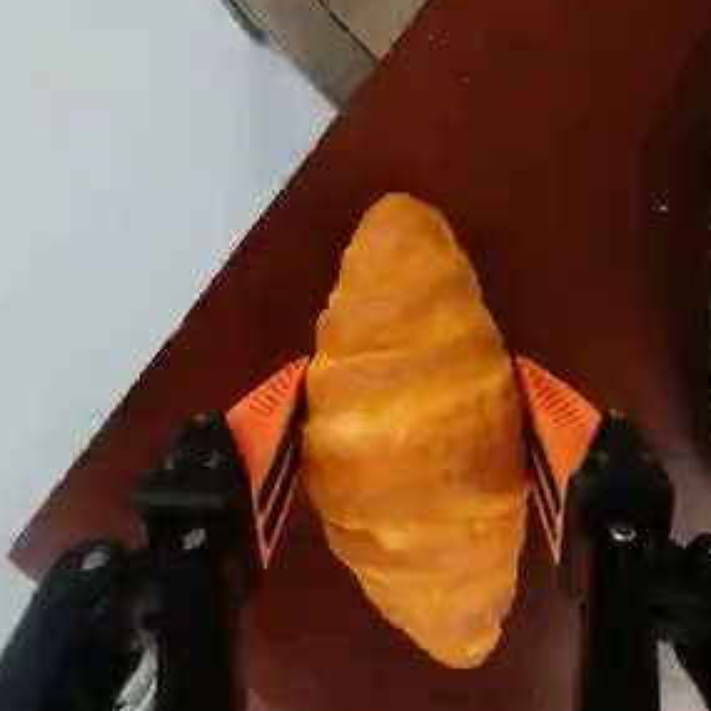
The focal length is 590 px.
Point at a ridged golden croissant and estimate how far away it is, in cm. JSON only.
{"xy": [415, 407], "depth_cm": 15.4}
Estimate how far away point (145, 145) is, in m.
0.89
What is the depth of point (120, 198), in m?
0.90
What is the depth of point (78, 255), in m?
0.91
